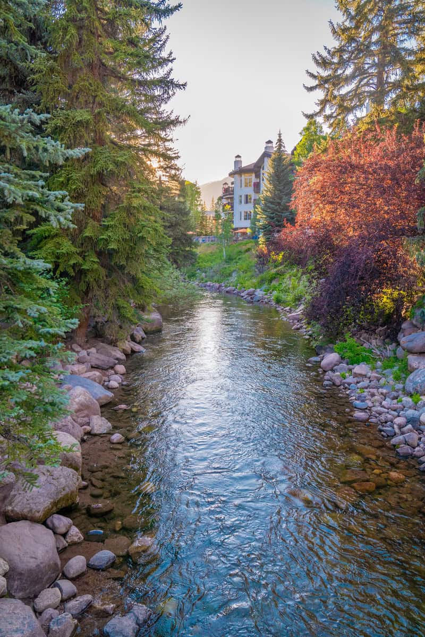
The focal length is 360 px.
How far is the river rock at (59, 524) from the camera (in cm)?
489.5
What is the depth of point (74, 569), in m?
4.340
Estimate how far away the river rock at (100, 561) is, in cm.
450.8
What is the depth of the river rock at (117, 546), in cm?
484.8
